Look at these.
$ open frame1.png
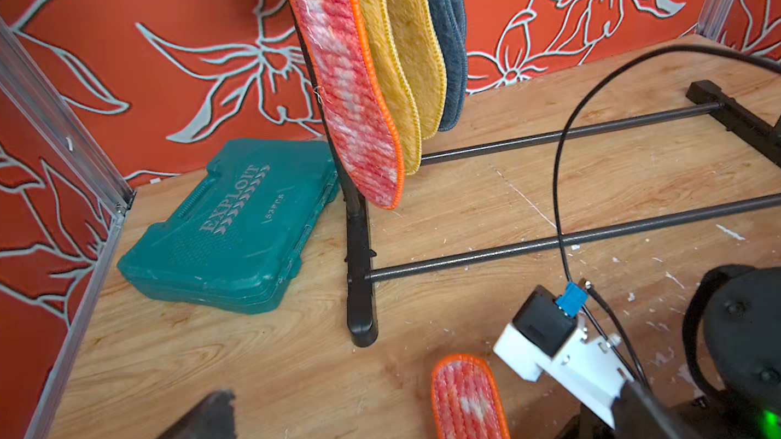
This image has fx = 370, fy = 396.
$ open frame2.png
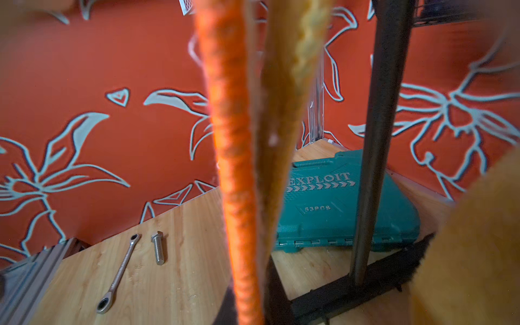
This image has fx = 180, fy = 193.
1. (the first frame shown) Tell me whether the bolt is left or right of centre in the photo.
right
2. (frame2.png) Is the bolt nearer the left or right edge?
left
